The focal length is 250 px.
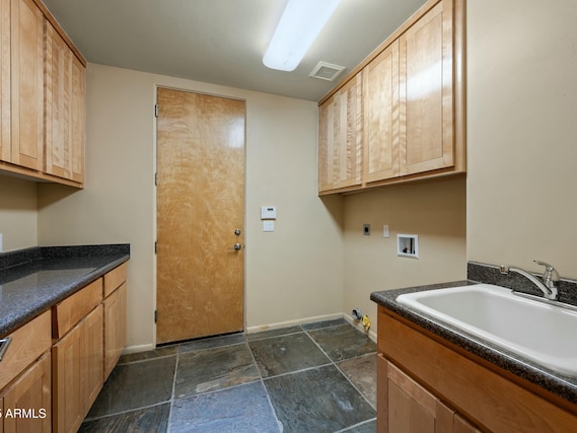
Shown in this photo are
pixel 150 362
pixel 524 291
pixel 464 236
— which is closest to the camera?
pixel 524 291

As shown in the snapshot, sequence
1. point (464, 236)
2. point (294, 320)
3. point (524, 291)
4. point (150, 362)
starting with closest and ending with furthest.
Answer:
point (524, 291)
point (464, 236)
point (150, 362)
point (294, 320)

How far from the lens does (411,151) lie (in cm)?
154

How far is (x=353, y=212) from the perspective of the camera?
9.03ft

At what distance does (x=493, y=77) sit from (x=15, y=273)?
8.96 feet

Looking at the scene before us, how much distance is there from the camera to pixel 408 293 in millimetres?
1078

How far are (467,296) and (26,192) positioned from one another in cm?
292

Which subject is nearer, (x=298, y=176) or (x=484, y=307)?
(x=484, y=307)

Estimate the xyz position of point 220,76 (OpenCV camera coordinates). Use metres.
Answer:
(-0.61, -1.27, 2.32)

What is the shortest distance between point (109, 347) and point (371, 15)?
109 inches

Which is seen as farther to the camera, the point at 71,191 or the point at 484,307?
the point at 71,191

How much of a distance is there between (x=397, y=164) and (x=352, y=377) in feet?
5.14

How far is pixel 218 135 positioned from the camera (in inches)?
99.0

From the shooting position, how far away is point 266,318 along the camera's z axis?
2662 millimetres

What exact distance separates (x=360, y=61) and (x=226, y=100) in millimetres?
1305

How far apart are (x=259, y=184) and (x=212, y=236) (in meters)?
0.70

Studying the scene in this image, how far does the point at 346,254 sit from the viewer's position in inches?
114

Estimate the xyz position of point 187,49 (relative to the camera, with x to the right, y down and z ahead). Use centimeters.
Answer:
(-76, -127, 196)

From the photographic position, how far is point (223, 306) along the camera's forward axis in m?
2.55

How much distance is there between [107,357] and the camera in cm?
175

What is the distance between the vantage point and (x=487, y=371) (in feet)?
2.15

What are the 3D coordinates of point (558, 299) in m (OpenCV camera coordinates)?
(1.00, 0.31, 0.89)

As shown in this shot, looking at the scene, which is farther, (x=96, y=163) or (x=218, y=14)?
(x=96, y=163)
